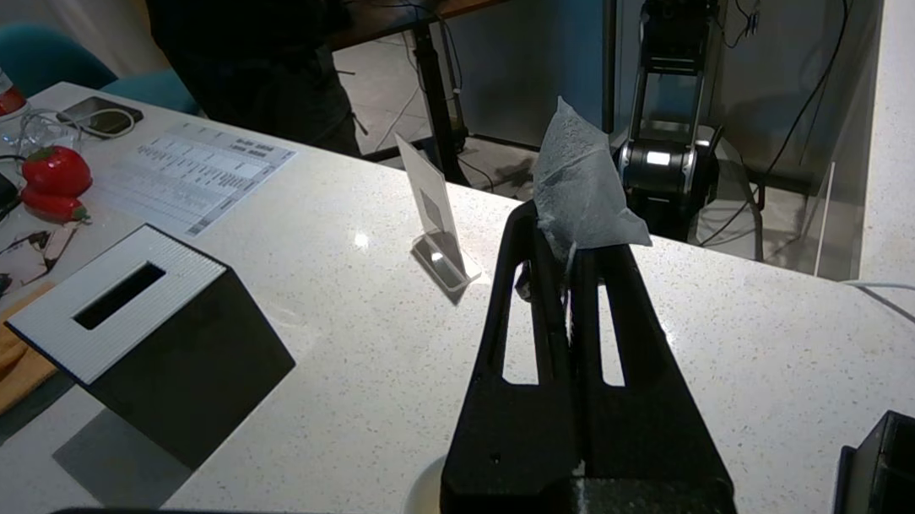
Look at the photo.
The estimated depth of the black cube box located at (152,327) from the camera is 43.1 centimeters.
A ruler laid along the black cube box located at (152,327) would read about 19.9 centimeters.
